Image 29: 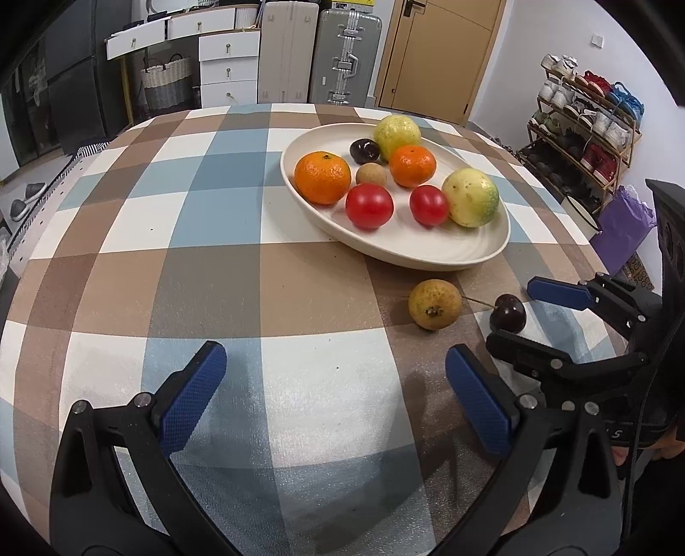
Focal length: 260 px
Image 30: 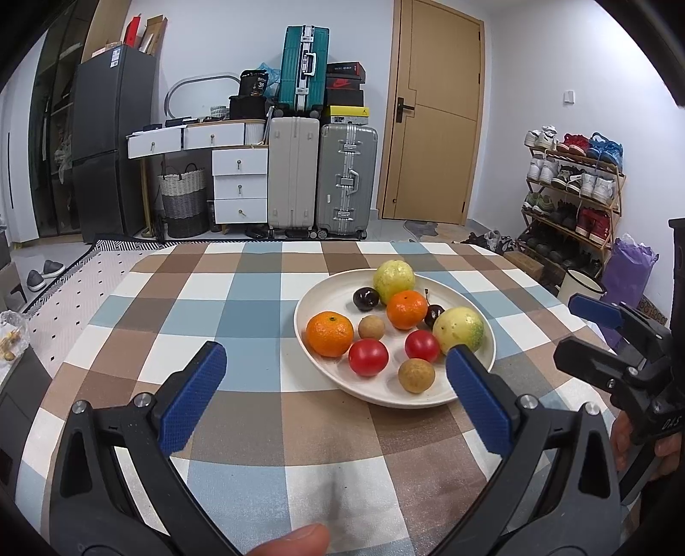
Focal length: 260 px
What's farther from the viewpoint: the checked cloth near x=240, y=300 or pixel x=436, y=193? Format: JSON {"result": "pixel x=436, y=193"}
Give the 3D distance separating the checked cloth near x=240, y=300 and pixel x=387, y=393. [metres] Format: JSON {"result_m": 0.227}
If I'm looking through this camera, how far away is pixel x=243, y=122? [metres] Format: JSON {"result_m": 1.471}
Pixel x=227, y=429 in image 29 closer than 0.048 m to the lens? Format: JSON {"result": false}
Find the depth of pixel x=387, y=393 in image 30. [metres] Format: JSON {"result_m": 0.222}
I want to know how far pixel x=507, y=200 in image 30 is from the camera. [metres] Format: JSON {"result_m": 2.034}
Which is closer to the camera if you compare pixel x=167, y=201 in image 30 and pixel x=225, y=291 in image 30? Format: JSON {"result": "pixel x=225, y=291 in image 30"}
